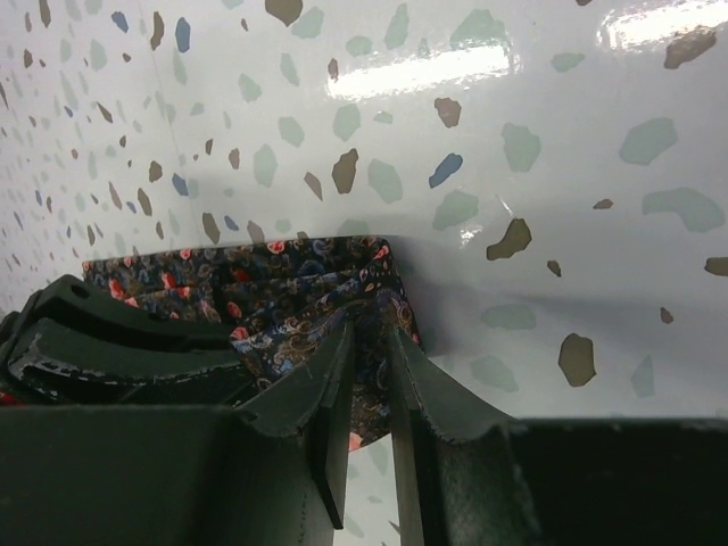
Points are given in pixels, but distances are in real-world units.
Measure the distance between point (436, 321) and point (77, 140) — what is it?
0.988ft

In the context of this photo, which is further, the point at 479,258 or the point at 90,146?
the point at 90,146

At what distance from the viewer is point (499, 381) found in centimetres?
17.6

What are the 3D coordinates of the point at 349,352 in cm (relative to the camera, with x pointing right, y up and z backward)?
(-0.6, -2.0, -12.2)

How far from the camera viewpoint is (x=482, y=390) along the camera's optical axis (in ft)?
0.600

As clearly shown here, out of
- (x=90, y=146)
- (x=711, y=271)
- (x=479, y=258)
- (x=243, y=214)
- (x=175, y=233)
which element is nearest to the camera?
(x=711, y=271)

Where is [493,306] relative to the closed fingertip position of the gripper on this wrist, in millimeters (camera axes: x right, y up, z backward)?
(46, 8, -17)

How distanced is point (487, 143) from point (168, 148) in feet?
0.631

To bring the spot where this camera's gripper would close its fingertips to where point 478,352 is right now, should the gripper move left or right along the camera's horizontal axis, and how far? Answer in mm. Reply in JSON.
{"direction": "right", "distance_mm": 43}

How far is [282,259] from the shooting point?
22.2 cm

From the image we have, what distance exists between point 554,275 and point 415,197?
58 millimetres

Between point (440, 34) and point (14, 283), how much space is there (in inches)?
25.61

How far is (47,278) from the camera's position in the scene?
1.569ft

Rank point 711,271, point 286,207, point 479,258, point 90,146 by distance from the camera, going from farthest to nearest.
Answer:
point 90,146, point 286,207, point 479,258, point 711,271

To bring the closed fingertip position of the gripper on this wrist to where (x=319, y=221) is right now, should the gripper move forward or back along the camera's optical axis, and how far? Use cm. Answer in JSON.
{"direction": "forward", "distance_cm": 5.5}

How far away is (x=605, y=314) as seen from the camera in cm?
14.3

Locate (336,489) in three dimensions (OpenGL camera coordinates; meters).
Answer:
(-0.007, -0.041, -0.088)

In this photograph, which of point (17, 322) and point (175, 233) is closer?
point (17, 322)

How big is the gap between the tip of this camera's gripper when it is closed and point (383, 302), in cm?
2.3

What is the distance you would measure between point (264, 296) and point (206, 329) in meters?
0.033

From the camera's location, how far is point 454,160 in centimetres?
15.5

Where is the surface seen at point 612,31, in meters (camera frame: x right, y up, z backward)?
(0.063, 0.065, -0.116)

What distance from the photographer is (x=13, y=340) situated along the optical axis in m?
0.153

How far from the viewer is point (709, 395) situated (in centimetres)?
13.3

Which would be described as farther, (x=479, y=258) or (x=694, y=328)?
(x=479, y=258)

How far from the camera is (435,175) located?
0.532ft

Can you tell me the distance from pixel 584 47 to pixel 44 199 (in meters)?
0.453
